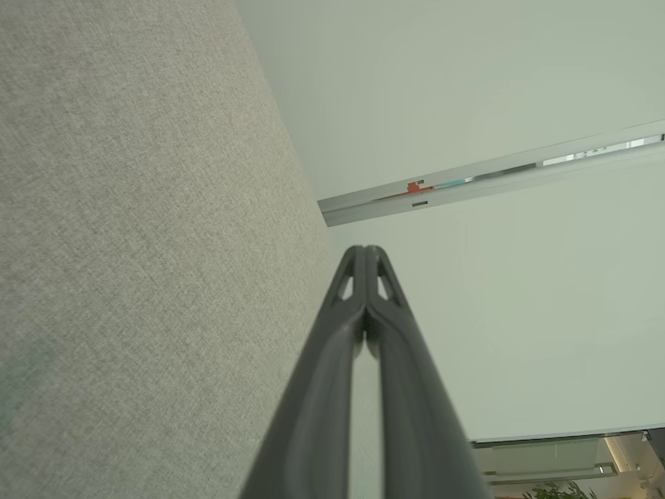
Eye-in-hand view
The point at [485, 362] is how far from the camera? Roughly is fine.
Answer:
That's 994 millimetres.
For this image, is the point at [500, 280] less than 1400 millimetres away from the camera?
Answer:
Yes
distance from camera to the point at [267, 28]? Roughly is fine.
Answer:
The point at [267, 28] sits about 616 millimetres away.
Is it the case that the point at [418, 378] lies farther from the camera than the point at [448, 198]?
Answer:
No
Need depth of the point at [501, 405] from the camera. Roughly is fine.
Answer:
Roughly 1092 millimetres from the viewpoint.
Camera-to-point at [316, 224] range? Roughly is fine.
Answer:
I'd estimate 423 millimetres.
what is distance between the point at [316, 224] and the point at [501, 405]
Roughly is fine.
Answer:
It comes to 1044 millimetres.
